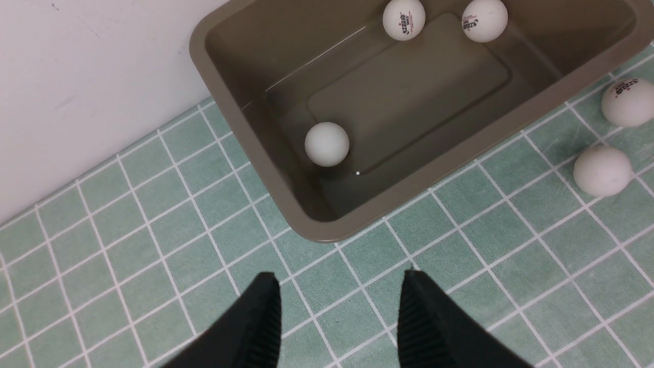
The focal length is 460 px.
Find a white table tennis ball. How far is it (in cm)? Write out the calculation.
Location: (484, 19)
Opposite edges: (462, 21), (507, 21)
Size in pixels = 507 − 462 = 45 px
Physical size ≈ 4.1 cm
Distance = focal length × physical size ÷ size in pixels = 460 × 4.1 ÷ 45 = 41.9 cm
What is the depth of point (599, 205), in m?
0.387
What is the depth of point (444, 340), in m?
0.083
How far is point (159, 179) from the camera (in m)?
0.452
